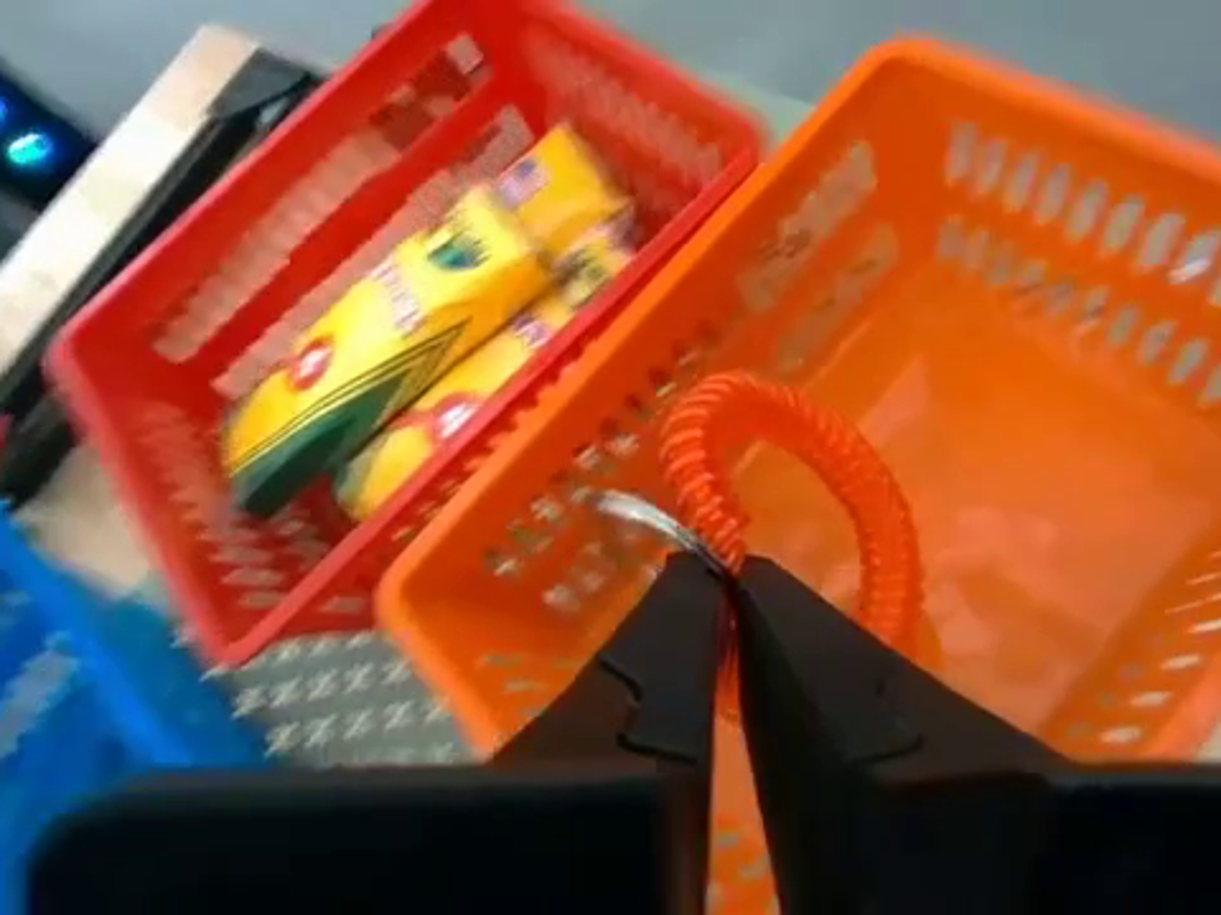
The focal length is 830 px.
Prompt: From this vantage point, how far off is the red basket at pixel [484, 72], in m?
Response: About 0.231 m.

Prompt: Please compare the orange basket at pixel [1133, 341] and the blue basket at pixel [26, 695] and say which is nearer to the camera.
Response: The orange basket.

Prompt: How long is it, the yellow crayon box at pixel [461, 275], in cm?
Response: I'd guess 9.5 cm.

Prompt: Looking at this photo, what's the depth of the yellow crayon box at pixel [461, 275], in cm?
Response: It's 19.7 cm away.

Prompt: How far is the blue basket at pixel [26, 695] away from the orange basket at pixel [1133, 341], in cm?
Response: 28.8 cm

